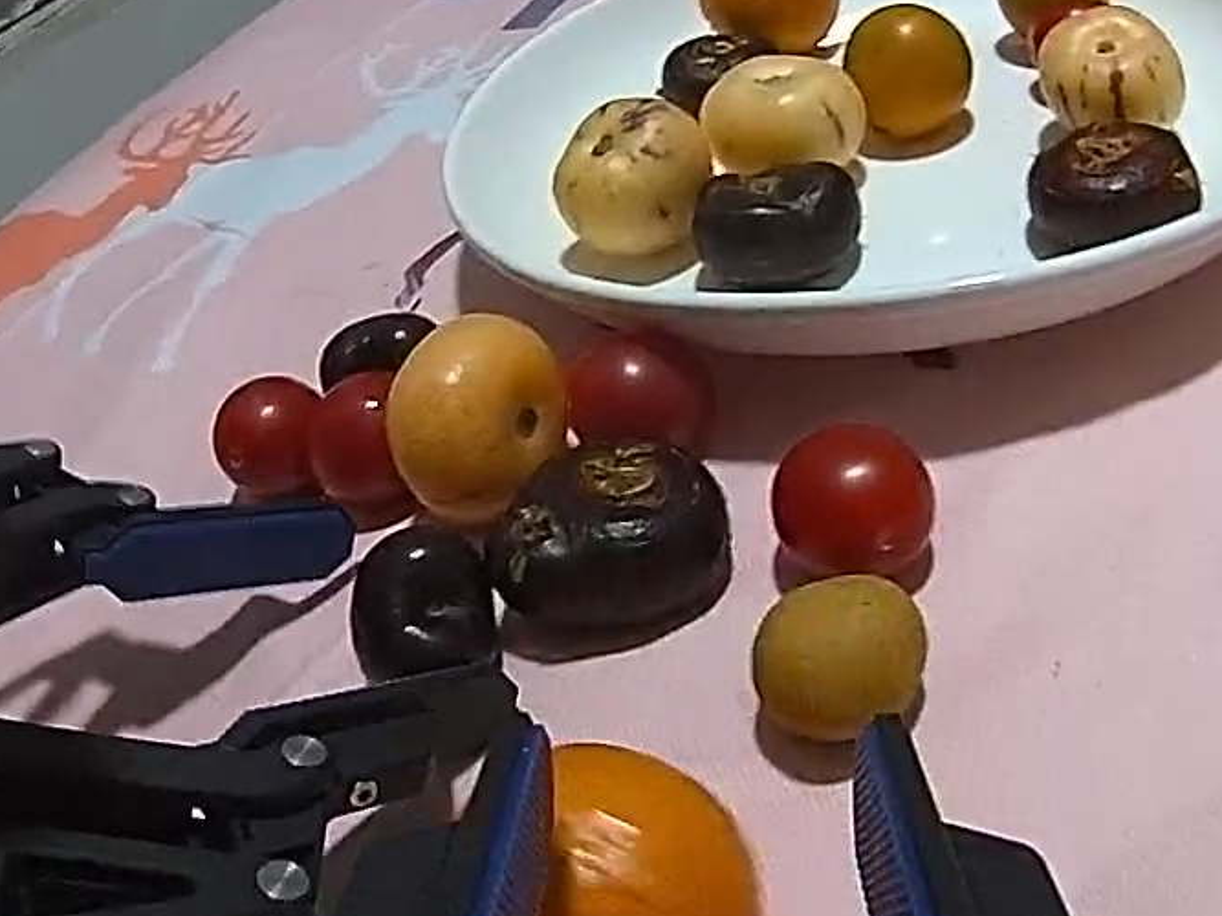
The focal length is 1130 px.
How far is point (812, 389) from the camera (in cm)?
25.4
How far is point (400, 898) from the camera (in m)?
0.089
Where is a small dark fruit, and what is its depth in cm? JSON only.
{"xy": [425, 603], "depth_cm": 19.7}
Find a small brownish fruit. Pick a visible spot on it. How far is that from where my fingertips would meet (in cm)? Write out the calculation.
Where the fingertips would meet: at (713, 774), depth ≈ 12.9 cm
Small brownish fruit: at (838, 658), depth ≈ 17.2 cm
Forward = object depth - fingertip depth = 17.2 - 12.9 = 4.3 cm
Right of the fingertips ≈ 2.0 cm
Down from the fingertips ≈ -0.6 cm
Straight-line distance = √(forward² + right² + down²) = √(4.3² + 2.0² + (-0.6)²) = 4.8 cm
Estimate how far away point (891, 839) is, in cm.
9.9
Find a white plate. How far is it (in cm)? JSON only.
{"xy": [940, 239], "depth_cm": 27.4}
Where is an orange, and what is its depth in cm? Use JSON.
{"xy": [642, 902], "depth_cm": 13.1}
